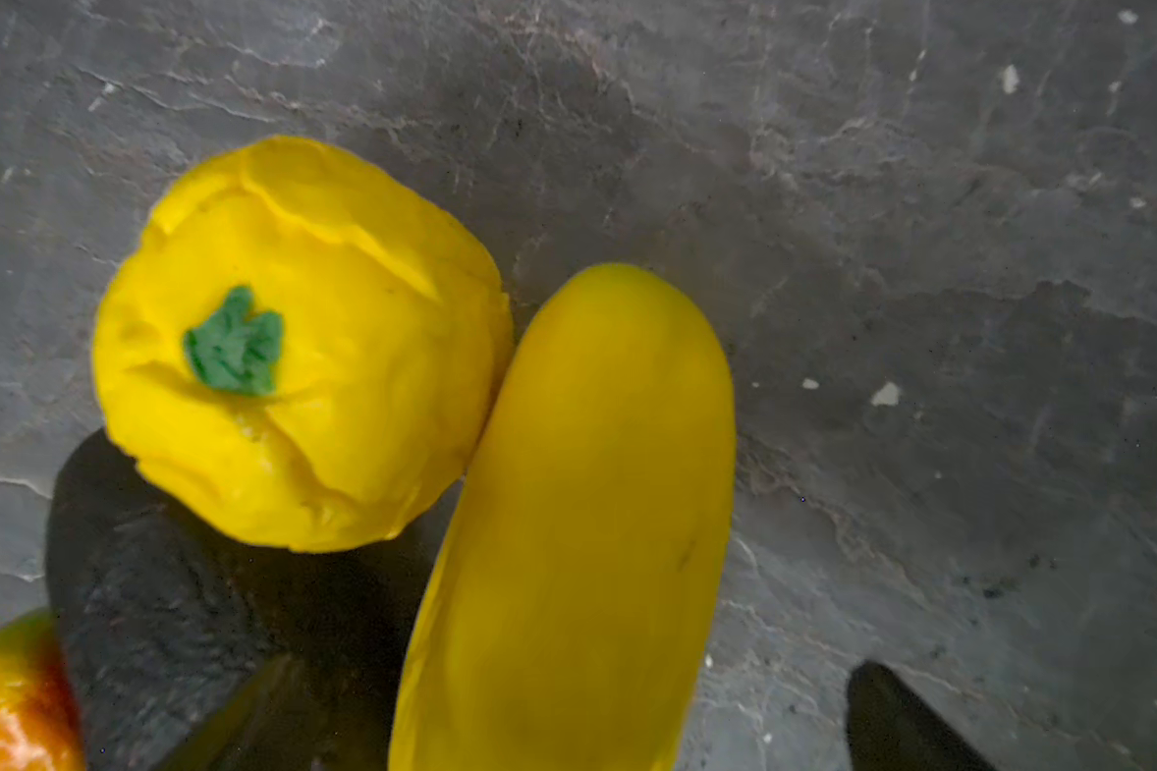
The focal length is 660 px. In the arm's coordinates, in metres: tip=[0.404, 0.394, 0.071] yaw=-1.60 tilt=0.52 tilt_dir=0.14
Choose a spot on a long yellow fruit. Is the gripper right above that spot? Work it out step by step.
Long yellow fruit: at (562, 630)
Where the gripper would land: (582, 687)
Error right in the image: about -0.003 m
Error up in the image: about 0.007 m
Image right, in the arm's axes = (cos(yaw), sin(yaw)) = (cos(-1.60), sin(-1.60)) = (-0.029, -1.000)
Image up, in the arm's axes = (-sin(yaw), cos(yaw)) = (1.000, -0.029)
Move = error right * image right + error up * image up = -0.003 * (-0.029, -1.000) + 0.007 * (1.000, -0.029) = (0.007, 0.003) m
Target = tip + move = (0.404, 0.394) + (0.007, 0.003) = (0.411, 0.397) m
Length of the move = sqrt(0.007^2 + 0.003^2) = 0.008 m
Lined up (within 0.02 m)? 0.008 < 0.02, so yes
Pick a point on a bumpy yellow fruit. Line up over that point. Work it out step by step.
Bumpy yellow fruit: at (313, 467)
Where the gripper would land: (582, 687)
Error right in the image: about -0.040 m
Error up in the image: about 0.029 m
Image right, in the arm's axes = (cos(yaw), sin(yaw)) = (cos(-1.60), sin(-1.60)) = (-0.029, -1.000)
Image up, in the arm's axes = (-sin(yaw), cos(yaw)) = (1.000, -0.029)
Move = error right * image right + error up * image up = -0.040 * (-0.029, -1.000) + 0.029 * (1.000, -0.029) = (0.030, 0.039) m
Target = tip + move = (0.404, 0.394) + (0.030, 0.039) = (0.434, 0.433) m
Length of the move = sqrt(0.030^2 + 0.039^2) = 0.049 m
Lined up already (within 0.02 m)? 0.049 >= 0.02, so no
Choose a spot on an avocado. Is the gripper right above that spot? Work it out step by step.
Avocado: at (182, 605)
Where the gripper would land: (582, 687)
Error right in the image: about -0.074 m
Error up in the image: about 0.002 m
Image right, in the arm's axes = (cos(yaw), sin(yaw)) = (cos(-1.60), sin(-1.60)) = (-0.029, -1.000)
Image up, in the arm's axes = (-sin(yaw), cos(yaw)) = (1.000, -0.029)
Move = error right * image right + error up * image up = -0.074 * (-0.029, -1.000) + 0.002 * (1.000, -0.029) = (0.004, 0.074) m
Target = tip + move = (0.404, 0.394) + (0.004, 0.074) = (0.408, 0.468) m
Length of the move = sqrt(0.004^2 + 0.074^2) = 0.074 m
Lined up (within 0.02 m)? 0.074 >= 0.02, so no
